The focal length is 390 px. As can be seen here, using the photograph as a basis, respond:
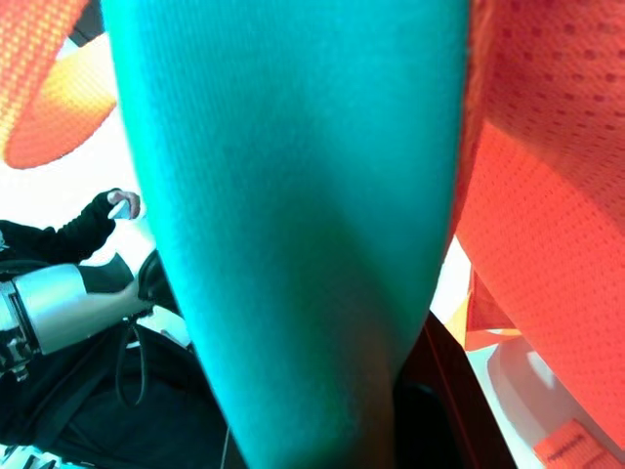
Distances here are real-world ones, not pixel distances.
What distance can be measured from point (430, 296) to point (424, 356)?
0.011 meters

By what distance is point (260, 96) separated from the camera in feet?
0.168

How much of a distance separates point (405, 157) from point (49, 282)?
0.306 m

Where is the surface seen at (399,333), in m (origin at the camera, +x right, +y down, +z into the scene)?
(0.015, 0.016, 0.061)

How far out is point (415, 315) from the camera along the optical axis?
62 mm

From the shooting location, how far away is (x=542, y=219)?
0.297 feet

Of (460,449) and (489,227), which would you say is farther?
(489,227)

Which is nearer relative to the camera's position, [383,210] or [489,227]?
[383,210]

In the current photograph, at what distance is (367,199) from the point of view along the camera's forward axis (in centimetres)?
5.5

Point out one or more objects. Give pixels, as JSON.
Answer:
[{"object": "teal strap", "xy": [293, 195]}]

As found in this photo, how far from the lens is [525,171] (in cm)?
8.6

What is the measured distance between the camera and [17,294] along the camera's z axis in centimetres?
26.5

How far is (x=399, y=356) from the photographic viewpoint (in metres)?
0.062

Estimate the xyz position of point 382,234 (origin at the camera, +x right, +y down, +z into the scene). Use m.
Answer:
(0.011, 0.000, 0.056)

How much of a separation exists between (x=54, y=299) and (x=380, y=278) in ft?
0.961

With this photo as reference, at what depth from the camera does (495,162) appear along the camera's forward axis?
8.9 centimetres
